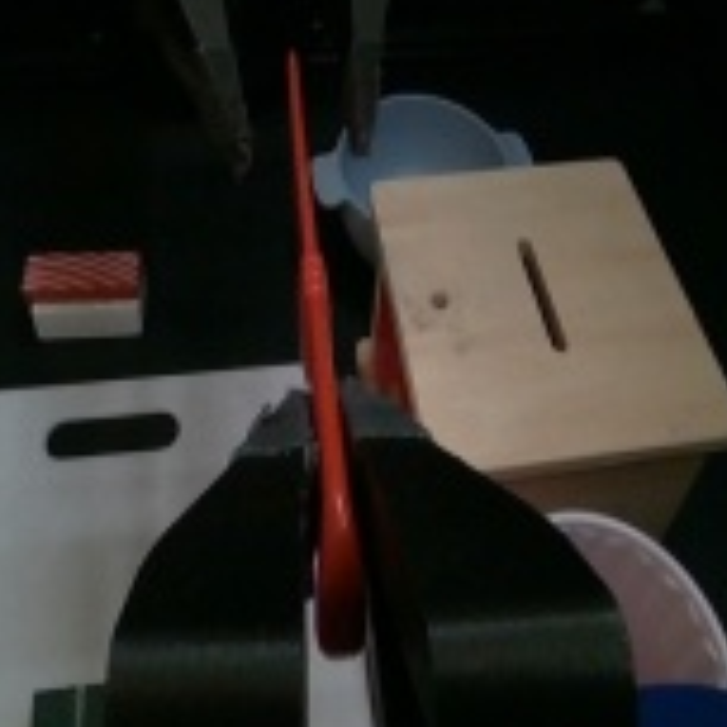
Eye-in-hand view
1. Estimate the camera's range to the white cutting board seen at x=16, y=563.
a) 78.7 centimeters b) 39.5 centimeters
b
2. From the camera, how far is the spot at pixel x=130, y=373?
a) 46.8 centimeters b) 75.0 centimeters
a
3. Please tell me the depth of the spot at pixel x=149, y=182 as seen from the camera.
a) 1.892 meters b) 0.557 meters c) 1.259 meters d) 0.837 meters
b
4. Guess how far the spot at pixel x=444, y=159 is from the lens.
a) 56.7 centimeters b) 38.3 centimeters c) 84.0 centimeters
a
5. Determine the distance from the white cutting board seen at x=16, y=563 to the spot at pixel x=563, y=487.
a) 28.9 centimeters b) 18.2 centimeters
a
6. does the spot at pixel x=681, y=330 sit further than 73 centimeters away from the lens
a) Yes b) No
b
